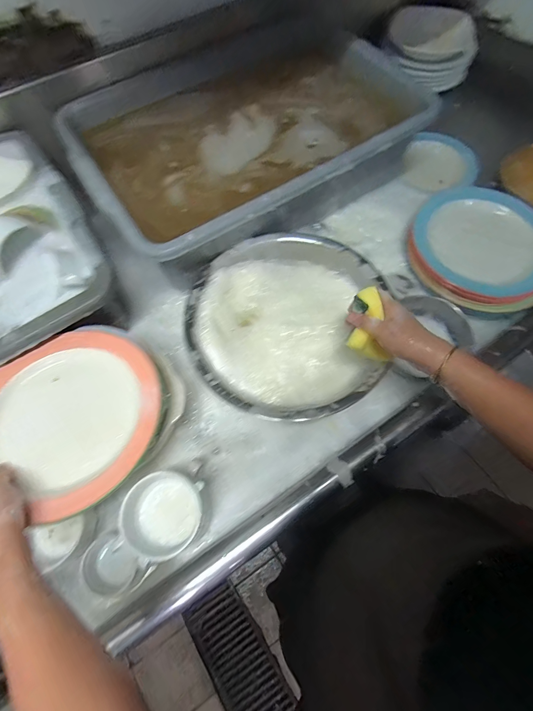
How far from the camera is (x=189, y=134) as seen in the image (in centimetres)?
64.5

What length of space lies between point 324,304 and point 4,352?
475 mm

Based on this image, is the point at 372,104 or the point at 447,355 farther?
the point at 372,104

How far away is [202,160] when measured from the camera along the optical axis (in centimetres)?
60.8

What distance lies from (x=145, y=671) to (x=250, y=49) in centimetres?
171.2

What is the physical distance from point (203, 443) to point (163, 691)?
1.056 metres

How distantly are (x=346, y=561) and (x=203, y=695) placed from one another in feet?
2.397

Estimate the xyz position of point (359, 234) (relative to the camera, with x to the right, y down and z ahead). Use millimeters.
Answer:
(187, -243, 665)

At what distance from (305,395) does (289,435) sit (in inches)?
2.70

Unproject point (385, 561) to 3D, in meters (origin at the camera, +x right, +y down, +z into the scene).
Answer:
(0.278, 0.483, 0.776)

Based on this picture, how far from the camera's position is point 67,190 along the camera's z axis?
0.534 m

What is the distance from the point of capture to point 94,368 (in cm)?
46.0

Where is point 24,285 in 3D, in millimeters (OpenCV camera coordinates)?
(-348, -101, 478)

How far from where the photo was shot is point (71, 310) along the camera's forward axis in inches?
17.68

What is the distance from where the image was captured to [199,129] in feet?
2.141

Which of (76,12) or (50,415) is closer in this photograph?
(50,415)

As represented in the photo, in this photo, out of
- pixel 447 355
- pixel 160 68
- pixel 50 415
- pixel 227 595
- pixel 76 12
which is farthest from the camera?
pixel 227 595

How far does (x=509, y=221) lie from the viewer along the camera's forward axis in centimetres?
60.8

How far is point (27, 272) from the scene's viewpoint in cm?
48.0

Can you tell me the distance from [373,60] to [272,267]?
451 millimetres

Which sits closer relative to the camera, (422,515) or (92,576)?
(92,576)

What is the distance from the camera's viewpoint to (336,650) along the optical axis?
2.360ft

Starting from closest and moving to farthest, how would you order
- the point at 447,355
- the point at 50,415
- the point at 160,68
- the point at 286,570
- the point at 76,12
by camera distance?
the point at 447,355
the point at 50,415
the point at 76,12
the point at 160,68
the point at 286,570
